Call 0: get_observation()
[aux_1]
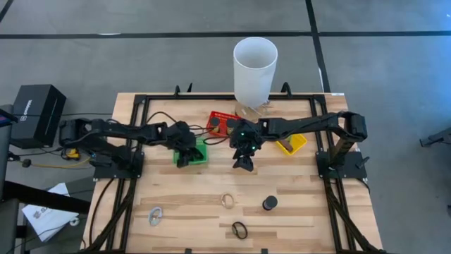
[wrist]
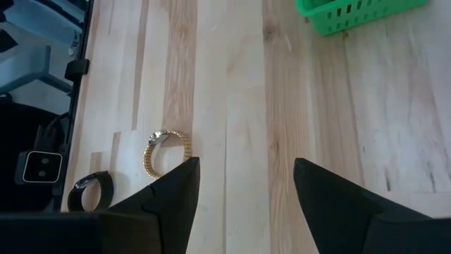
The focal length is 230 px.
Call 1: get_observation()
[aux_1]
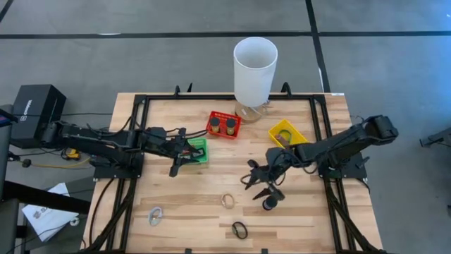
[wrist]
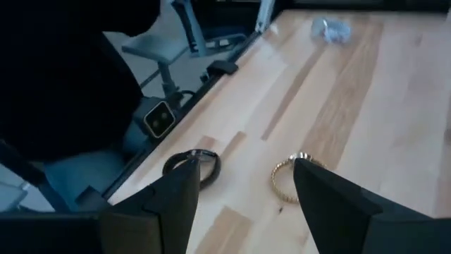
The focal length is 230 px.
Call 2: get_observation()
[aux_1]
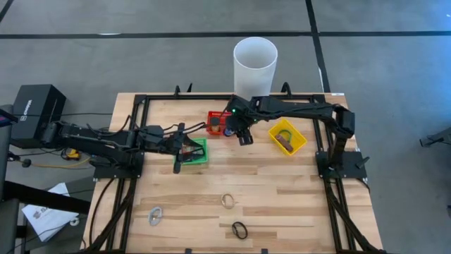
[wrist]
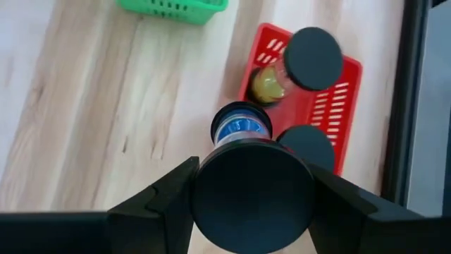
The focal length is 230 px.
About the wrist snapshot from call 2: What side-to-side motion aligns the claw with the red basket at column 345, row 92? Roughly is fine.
Centering the tool tip on the red basket at column 345, row 92 calls for a sideways translation of 0.11 m to the right.
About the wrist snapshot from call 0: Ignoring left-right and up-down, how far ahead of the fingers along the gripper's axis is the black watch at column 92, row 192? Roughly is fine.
Measured along the approach axis, the fingertips are short of the black watch at column 92, row 192 by 0.17 m.
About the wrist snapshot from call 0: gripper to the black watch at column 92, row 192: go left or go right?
With respect to the fingers, the black watch at column 92, row 192 is located on the left.
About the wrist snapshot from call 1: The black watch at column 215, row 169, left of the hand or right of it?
For alignment with the black watch at column 215, row 169, the direction of travel is left.
